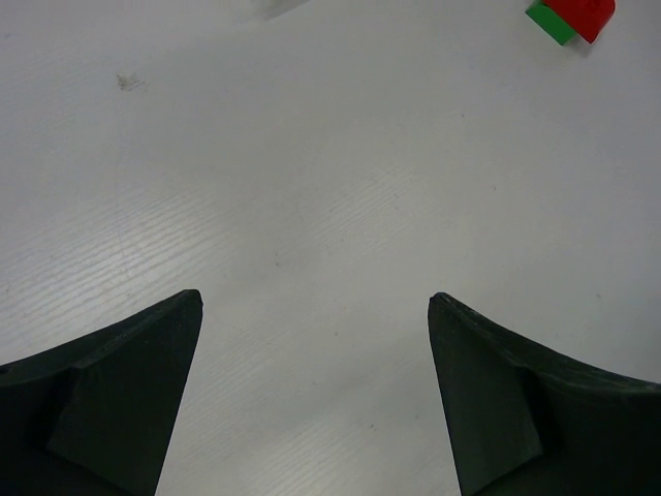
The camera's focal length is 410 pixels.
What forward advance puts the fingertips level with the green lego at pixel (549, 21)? 31.2 centimeters
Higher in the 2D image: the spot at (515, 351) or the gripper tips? the gripper tips
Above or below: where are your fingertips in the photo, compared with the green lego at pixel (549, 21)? below
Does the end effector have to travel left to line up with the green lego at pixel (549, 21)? no
